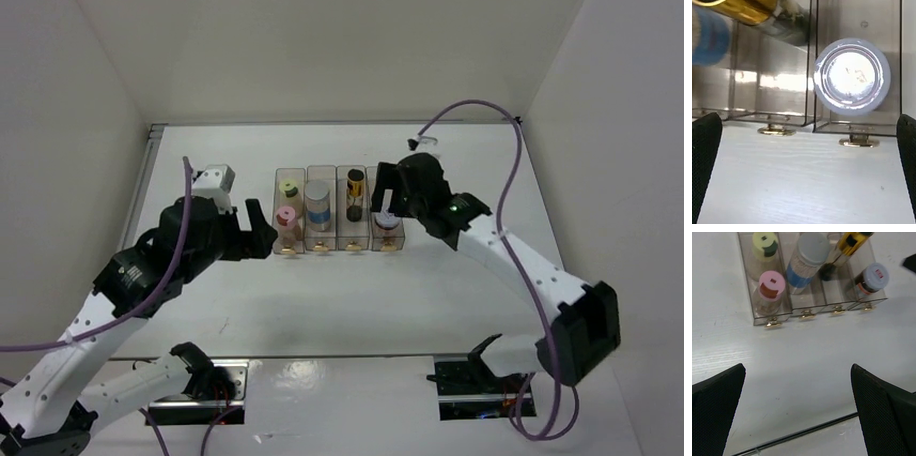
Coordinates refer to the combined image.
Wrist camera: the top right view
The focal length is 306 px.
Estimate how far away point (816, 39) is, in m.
0.339
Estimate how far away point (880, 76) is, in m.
0.228
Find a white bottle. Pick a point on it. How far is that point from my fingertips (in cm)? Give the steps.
Where the fingertips would meet: pixel (807, 120), depth ≈ 14.9 cm
White bottle: pixel (852, 74), depth ≈ 23.5 cm
Forward = object depth − fingertip depth = 23.5 − 14.9 = 8.6 cm
Right of the fingertips ≈ 3.1 cm
Down from the fingertips ≈ -2.4 cm
Straight-line distance = √(forward² + right² + down²) = √(8.6² + 3.1² + (-2.4)²) = 9.5 cm
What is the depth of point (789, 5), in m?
0.263
